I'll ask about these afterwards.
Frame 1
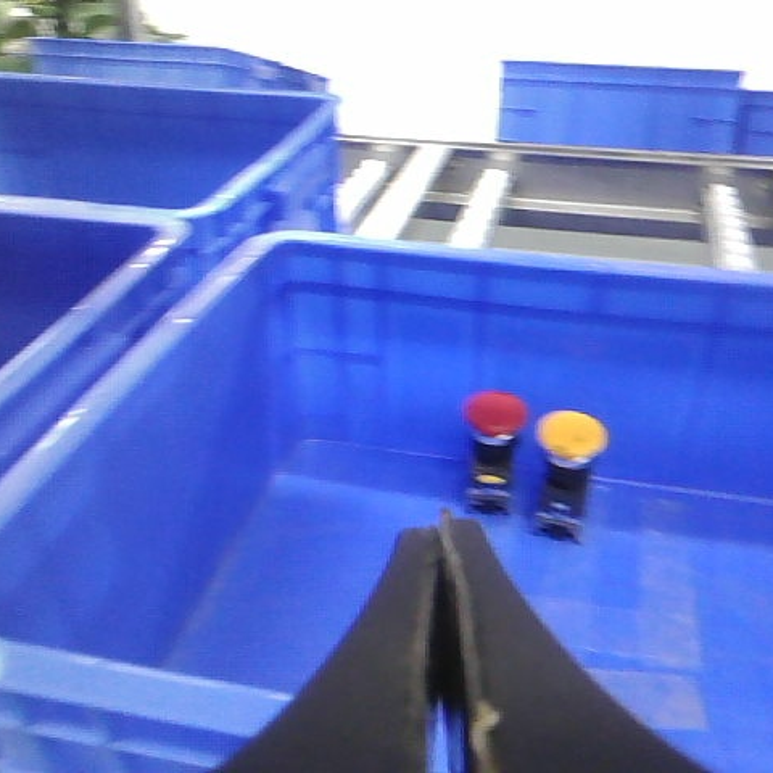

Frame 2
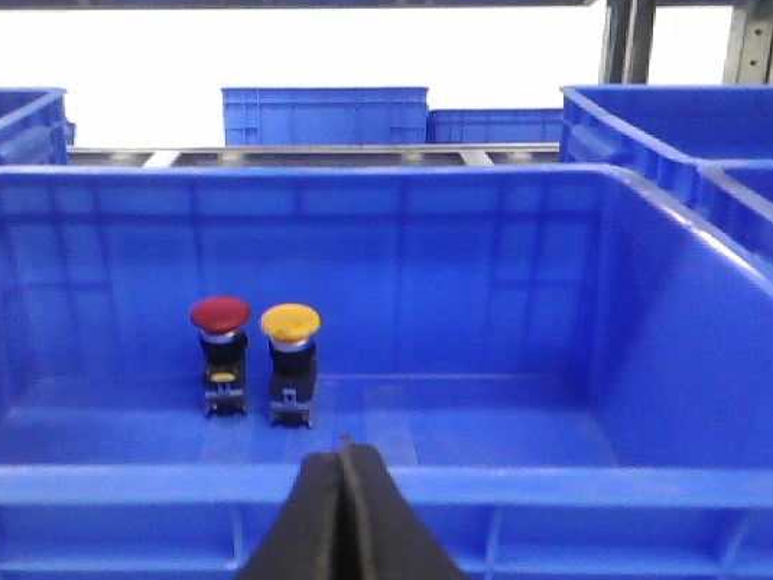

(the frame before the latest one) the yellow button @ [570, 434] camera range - 44.0 centimetres
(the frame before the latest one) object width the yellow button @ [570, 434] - 3.9 centimetres
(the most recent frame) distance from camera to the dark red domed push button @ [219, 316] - 43.9 centimetres
